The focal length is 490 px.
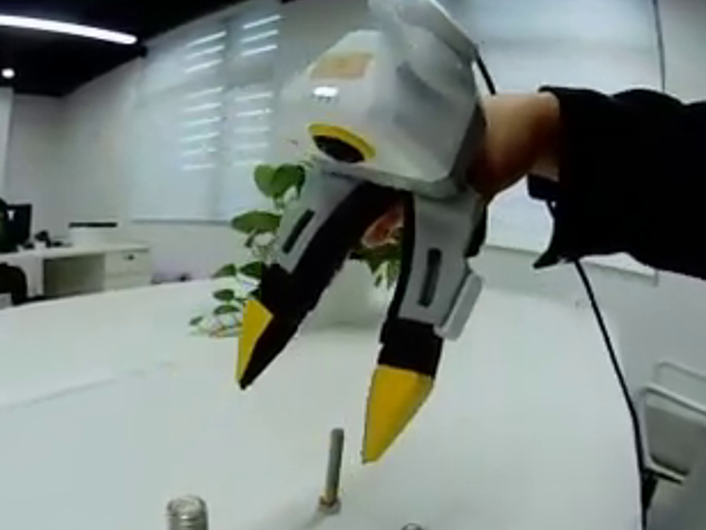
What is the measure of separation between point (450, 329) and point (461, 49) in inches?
4.61

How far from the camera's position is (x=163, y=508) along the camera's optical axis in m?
0.275

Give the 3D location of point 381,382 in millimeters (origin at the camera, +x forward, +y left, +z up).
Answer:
(210, -13, -51)

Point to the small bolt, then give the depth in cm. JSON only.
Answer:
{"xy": [333, 471], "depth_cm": 29.6}

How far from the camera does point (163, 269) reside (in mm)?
4215

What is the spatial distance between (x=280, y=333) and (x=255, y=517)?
5.25 inches

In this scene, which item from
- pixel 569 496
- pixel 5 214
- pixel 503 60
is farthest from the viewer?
pixel 5 214

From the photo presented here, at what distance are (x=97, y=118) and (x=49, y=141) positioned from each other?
2.955 feet

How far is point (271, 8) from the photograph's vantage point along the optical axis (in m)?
3.703

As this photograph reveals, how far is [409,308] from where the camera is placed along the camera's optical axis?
0.213 meters

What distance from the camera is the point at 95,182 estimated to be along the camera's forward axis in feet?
16.244

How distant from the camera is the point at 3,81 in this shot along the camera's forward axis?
14.828ft

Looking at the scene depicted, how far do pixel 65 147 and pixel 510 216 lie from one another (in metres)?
5.394

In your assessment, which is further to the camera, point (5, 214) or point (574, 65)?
point (5, 214)

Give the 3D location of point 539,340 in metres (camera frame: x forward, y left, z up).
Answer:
(1.007, -0.413, -0.148)

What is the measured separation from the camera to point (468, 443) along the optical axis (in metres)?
0.438

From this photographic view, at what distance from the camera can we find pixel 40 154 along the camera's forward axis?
16.805 ft

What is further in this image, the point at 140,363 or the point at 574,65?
the point at 574,65
